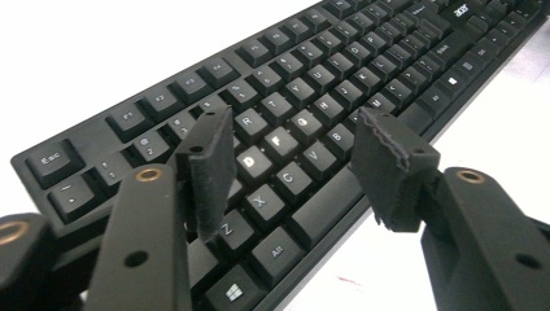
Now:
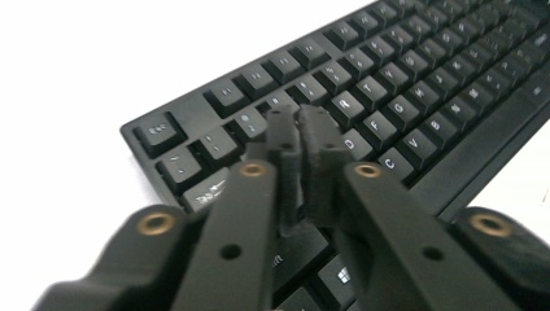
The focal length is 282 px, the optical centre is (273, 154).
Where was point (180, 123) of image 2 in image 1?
[79, 150]
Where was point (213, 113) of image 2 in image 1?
[114, 138]
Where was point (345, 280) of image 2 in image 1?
[233, 297]
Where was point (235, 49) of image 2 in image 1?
[152, 70]
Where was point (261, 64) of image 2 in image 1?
[166, 85]
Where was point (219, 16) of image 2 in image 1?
[138, 36]
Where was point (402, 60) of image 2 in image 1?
[311, 74]
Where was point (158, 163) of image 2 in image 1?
[49, 194]
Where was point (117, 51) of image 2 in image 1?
[24, 76]
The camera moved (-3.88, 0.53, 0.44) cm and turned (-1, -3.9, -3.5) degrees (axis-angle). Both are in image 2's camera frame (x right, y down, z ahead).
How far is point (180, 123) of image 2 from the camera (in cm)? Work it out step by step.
Same point in image 1: (79, 150)
Lens distortion: small
With the camera's turn undone = (79, 150) rotated by (1, 3.9, 3.5) degrees = (107, 135)
Shift in x = 107 - 180 = -73 px
Pixels from centre = 107 - 273 = -166 px
Depth = (focal length * move right - pixels from centre * move ahead) / shift = (282 * (-3.88) - (-166) * 0.44) / (-73) = (-1094.16 - (-73.04)) / (-73) = -1021.12 / (-73) = 14.0 cm
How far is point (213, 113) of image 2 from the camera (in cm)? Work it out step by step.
Same point in image 1: (114, 138)
Lens distortion: small
With the camera's turn undone = (114, 138) rotated by (1, 3.9, 3.5) degrees = (140, 125)
Shift in x = 140 - 213 = -73 px
Pixels from centre = 140 - 273 = -133 px
Depth = (focal length * move right - pixels from centre * move ahead) / shift = (282 * (-3.88) - (-133) * 0.44) / (-73) = (-1094.16 - (-58.52)) / (-73) = -1035.64 / (-73) = 14.2 cm
